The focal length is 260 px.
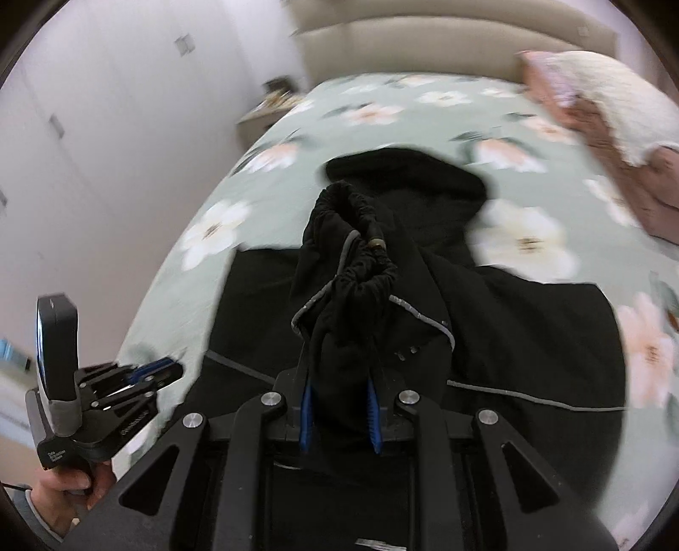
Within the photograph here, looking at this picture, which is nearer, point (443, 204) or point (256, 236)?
point (443, 204)

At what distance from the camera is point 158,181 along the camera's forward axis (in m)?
0.950

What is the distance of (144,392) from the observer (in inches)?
5.68

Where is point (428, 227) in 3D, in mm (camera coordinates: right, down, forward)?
(127, -78, 356)

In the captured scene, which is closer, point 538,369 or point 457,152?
point 538,369

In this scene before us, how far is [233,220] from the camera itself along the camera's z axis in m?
0.534

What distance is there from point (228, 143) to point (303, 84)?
62.1 centimetres

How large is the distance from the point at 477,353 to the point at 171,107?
150.6 cm

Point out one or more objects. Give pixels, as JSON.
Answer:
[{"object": "sleeve", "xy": [348, 271]}]

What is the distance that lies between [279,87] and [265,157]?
3.705ft

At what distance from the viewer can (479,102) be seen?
70.7cm

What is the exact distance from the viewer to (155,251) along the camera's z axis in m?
1.012

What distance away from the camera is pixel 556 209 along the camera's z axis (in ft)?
1.215

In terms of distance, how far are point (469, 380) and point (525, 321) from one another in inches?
4.06

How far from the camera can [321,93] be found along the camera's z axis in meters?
1.004

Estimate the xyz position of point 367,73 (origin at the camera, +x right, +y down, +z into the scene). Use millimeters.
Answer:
(140, -1080, 1030)

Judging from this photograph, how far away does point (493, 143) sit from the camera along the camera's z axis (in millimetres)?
527
